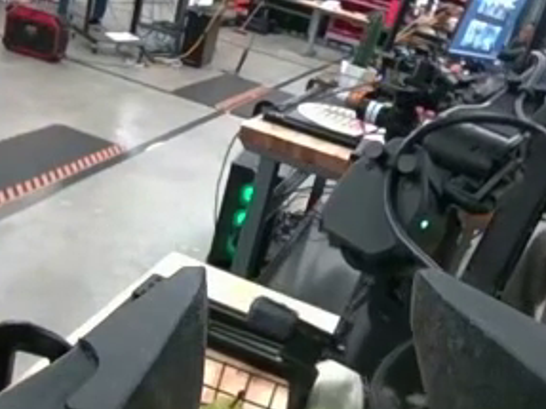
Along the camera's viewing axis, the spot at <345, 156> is 1.7 m out.
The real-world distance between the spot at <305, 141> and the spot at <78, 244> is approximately 1.3 m.
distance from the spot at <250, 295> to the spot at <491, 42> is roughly 2.3 m
